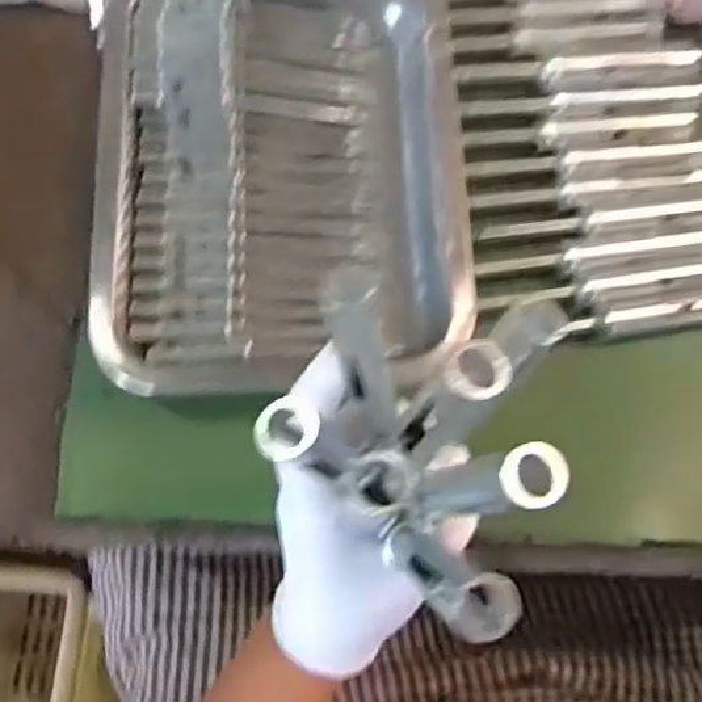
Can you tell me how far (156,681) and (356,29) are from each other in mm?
417

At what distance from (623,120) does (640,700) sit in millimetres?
345

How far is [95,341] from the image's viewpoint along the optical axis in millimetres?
375

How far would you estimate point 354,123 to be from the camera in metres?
0.446

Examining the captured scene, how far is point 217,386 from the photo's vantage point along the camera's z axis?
383 mm

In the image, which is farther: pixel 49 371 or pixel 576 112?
pixel 576 112

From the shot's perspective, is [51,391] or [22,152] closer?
[51,391]

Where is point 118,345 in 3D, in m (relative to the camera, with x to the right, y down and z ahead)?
(-0.115, -0.003, 0.377)

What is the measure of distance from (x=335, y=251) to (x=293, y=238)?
2.5 centimetres

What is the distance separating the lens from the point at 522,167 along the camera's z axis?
1.455 feet

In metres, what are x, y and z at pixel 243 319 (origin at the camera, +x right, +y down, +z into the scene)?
(-0.056, -0.016, 0.396)

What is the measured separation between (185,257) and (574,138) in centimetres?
22.7

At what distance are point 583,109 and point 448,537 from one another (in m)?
0.276

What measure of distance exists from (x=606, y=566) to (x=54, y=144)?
15.17 inches

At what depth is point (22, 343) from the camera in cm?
40.9

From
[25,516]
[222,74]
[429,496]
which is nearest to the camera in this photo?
[429,496]

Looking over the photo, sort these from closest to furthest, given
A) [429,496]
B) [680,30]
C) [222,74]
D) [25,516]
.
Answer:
1. [429,496]
2. [25,516]
3. [222,74]
4. [680,30]

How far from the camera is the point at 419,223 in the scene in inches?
16.46

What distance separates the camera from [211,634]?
1.576ft

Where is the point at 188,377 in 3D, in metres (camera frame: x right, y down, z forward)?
(-0.081, 0.013, 0.380)

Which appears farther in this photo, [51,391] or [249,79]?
[249,79]

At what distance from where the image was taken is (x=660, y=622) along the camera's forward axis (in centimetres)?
51.6

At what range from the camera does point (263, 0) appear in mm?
459
